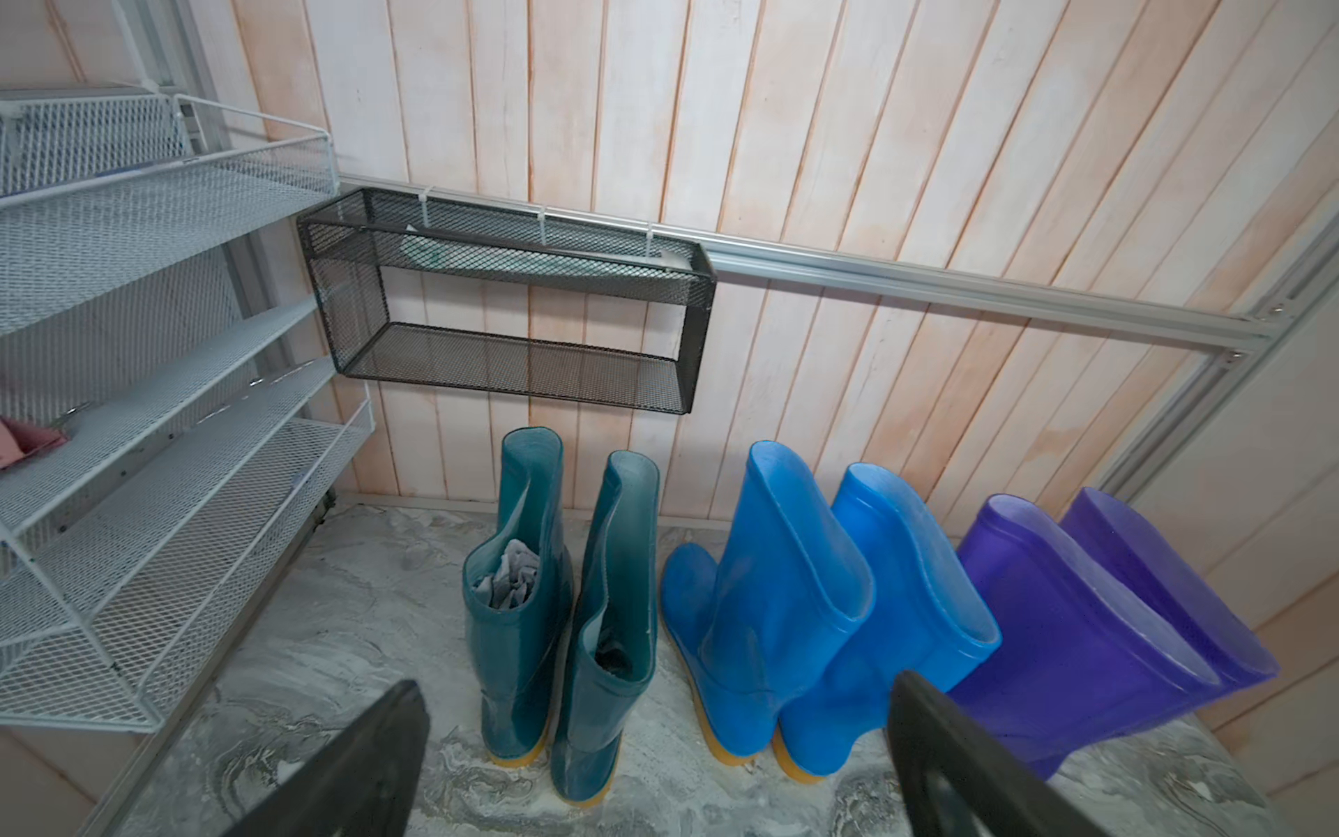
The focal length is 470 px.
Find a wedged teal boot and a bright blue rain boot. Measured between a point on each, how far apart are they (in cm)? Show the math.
Wedged teal boot: at (513, 637), depth ~ 27.7 cm
Bright blue rain boot: at (764, 614), depth ~ 35.8 cm
Offset in the image plane ~ 16.8 cm
Depth offset = 35.8 - 27.7 = 8.1 cm
Total distance = sqrt(offset in the image plane**2 + depth offset**2) = sqrt(16.8**2 + 8.1**2) = 18.7 cm
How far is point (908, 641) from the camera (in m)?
0.321
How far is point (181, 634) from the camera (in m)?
0.310
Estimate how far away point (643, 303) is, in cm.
56.1
